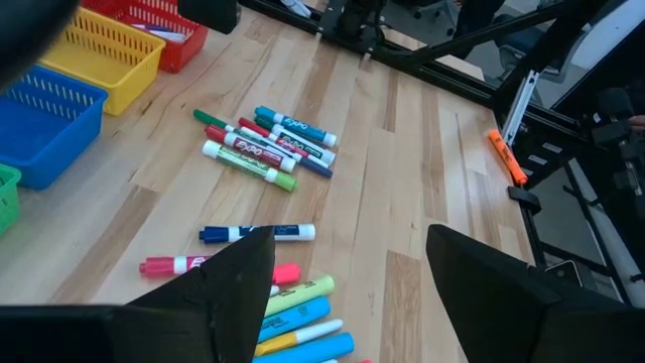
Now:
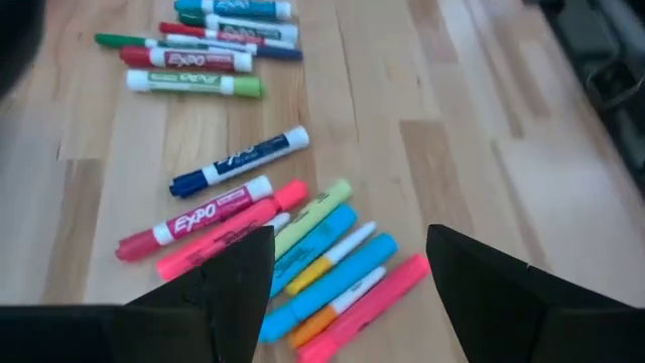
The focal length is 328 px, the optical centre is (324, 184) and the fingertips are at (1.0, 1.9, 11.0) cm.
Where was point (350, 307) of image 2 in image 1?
out of view
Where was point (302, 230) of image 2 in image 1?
[285, 304]
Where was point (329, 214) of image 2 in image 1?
[310, 300]
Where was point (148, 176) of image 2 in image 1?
[186, 218]
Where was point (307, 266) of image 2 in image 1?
[279, 335]
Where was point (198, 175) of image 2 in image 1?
[223, 231]
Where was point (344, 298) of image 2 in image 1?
out of view
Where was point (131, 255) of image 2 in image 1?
[150, 272]
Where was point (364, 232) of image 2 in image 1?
[331, 326]
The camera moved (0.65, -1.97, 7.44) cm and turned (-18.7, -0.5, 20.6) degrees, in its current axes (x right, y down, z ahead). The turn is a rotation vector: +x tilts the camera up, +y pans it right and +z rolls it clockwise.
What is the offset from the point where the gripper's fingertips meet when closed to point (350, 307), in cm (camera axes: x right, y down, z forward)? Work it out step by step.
Match in image 1: out of view, so can't triangulate
Depth by eye ≈ 24.0 cm
Right of the camera = (x - centre x) × depth / focal length = (350 - 324) × 24.0 / 328 = 1.9 cm
Down from the camera = (y - centre y) × depth / focal length = (307 - 184) × 24.0 / 328 = 9.0 cm
From the fingertips = (right, down, depth) - fingertips = (1.9, 9.0, 24.0) - (1.0, 1.9, 11.0) = (0.9, 7.1, 13.0) cm
Would the fingertips close on that exact spot? no
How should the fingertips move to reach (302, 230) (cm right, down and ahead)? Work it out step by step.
Match in image 1: (285, 304)
Lens distortion: small
Without the rotation = (285, 304) rotated by (18.7, 0.5, -20.6) degrees = (314, 199)
Shift in y = 199 - 230 = -31 px
Pixels from centre = 199 - 184 = 15 px
Depth = (focal length × move down - pixels from centre × move ahead) / shift = (328 × (-1.97) - 15 × 7.44) / (-31) = (-646.16 - 111.6) / (-31) = -757.76 / (-31) = 24.4 cm
Right of the camera = (x - centre x) × depth / focal length = (302 - 324) × 24.4 / 328 = -1.6 cm
Down from the camera = (y - centre y) × depth / focal length = (230 - 184) × 24.4 / 328 = 3.4 cm
From the fingertips = (right, down, depth) - fingertips = (-1.6, 3.4, 24.4) - (1.0, 1.9, 11.0) = (-2.6, 1.5, 13.4) cm
Would the fingertips close on that exact spot? no
